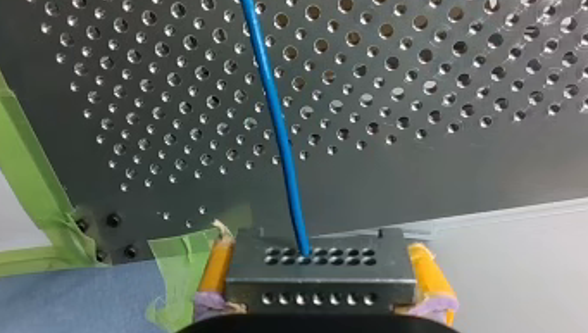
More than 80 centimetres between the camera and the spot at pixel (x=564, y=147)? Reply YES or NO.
NO
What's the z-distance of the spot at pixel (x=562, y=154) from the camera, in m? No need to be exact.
0.32
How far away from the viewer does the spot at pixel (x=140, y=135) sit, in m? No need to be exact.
0.36
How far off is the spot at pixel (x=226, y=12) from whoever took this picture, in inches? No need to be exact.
12
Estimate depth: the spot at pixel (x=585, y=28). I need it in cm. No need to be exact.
28
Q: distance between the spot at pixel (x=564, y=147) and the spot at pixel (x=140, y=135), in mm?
275
